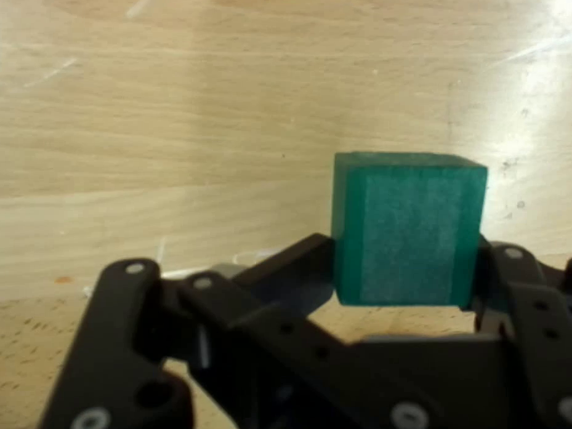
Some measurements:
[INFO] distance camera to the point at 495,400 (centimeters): 8
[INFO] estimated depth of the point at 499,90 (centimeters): 18
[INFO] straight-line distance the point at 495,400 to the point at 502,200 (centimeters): 13
